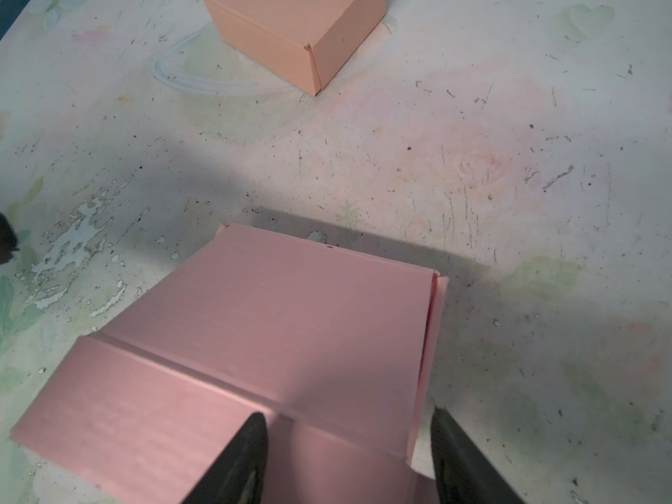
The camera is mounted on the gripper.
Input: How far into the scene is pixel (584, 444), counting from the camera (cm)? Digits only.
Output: 16.0
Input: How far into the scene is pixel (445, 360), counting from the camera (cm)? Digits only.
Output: 18.9
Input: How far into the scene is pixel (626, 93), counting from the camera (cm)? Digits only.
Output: 21.8
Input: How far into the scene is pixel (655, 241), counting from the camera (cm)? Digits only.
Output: 18.4
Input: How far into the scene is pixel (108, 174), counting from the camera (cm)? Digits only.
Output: 31.0
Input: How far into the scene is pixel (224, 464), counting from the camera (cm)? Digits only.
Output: 7.0
